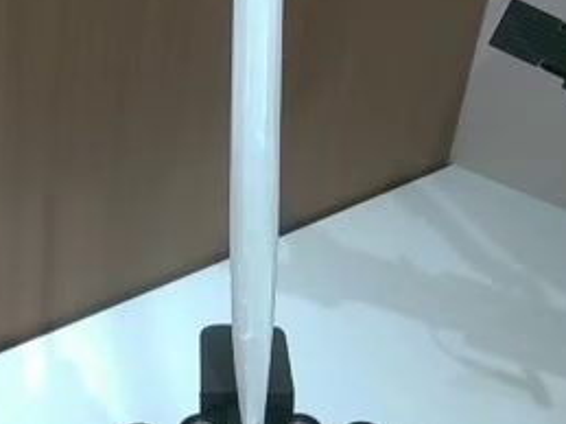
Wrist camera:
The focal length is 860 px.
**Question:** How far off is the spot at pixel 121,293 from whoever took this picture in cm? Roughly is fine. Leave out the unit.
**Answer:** 57

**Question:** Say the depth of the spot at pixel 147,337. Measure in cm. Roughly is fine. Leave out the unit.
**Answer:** 54

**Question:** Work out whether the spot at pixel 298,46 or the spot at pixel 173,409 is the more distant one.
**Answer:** spot at pixel 298,46

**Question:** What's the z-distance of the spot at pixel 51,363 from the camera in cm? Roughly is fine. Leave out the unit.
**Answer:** 50

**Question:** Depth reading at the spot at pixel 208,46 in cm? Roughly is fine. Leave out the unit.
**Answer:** 54

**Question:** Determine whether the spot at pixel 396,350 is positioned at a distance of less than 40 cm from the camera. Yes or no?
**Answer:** no

